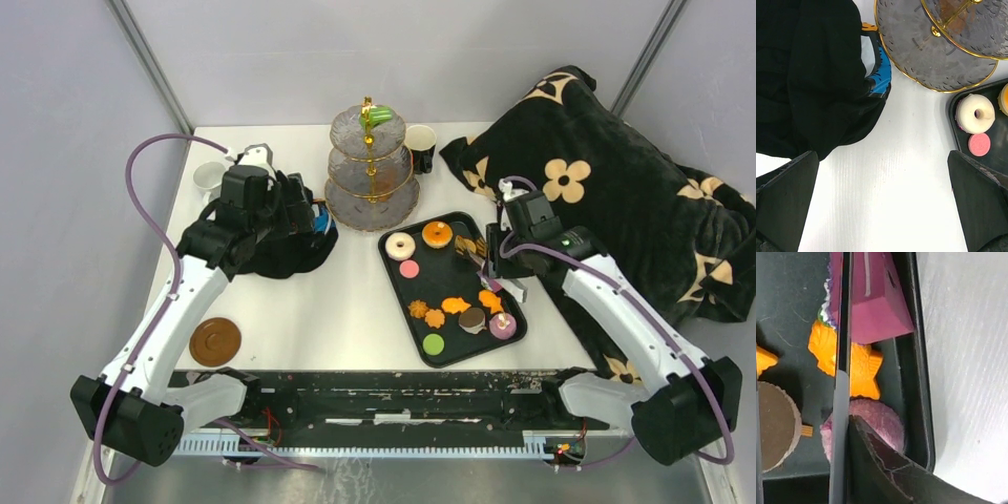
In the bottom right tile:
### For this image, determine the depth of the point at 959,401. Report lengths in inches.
11.1

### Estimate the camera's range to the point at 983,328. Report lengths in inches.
10.5

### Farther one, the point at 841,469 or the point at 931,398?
point at 931,398

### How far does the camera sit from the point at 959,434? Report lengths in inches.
11.5

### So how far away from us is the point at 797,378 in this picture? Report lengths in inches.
10.7

